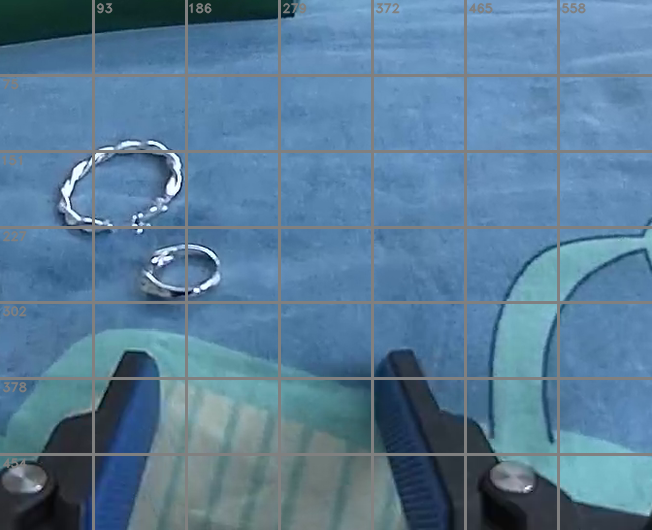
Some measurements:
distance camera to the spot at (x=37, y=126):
0.193 m
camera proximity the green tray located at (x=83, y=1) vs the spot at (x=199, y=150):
the spot at (x=199, y=150)
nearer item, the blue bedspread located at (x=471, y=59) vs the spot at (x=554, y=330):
the spot at (x=554, y=330)
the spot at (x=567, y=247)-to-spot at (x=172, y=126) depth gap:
0.044 m
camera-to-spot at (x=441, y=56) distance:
0.199 m
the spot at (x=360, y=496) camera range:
0.113 m
